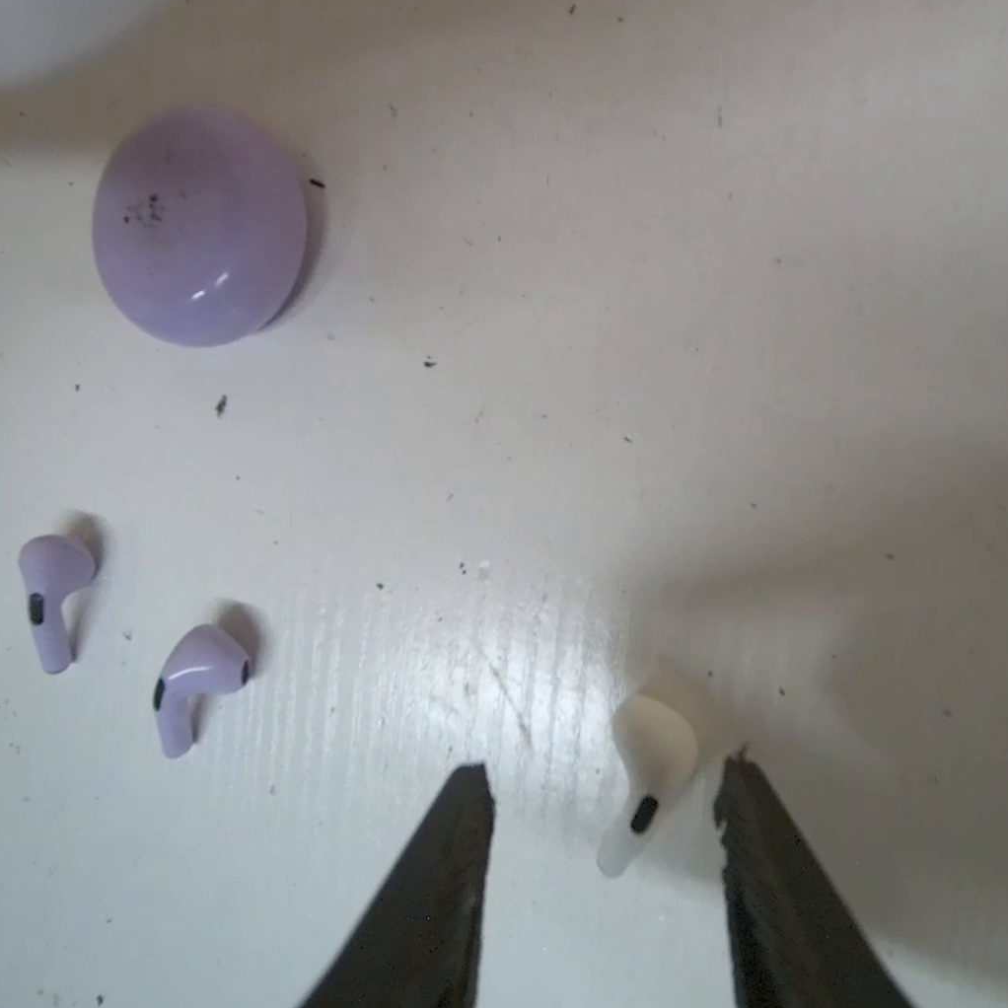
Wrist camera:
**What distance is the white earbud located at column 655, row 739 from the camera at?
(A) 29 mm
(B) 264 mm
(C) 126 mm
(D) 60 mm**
C

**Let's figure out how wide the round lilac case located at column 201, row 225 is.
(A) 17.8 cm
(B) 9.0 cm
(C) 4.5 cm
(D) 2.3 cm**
C

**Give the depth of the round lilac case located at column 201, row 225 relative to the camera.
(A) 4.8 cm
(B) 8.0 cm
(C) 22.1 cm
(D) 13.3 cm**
D

